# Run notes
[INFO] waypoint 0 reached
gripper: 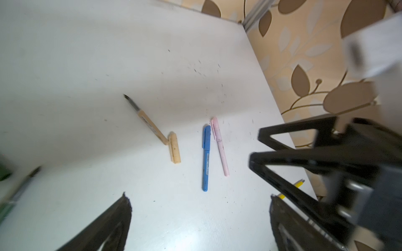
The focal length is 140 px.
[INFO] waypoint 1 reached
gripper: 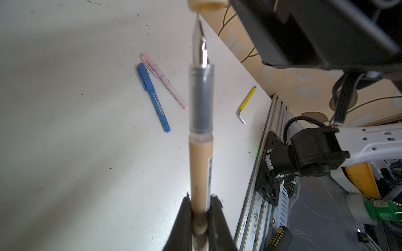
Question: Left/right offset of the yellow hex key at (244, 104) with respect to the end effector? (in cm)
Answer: Right by 14 cm.

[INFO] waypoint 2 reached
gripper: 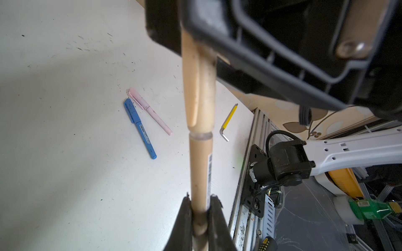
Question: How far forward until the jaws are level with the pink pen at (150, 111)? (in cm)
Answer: Around 24 cm.

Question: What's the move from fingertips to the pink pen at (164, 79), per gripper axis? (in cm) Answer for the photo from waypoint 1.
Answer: Left by 7 cm, then up by 4 cm, then forward by 24 cm.

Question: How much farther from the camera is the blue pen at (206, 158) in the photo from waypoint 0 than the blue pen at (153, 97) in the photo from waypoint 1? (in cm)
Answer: 5 cm.

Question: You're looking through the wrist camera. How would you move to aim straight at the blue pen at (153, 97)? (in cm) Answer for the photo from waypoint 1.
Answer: Left by 8 cm, then up by 1 cm.

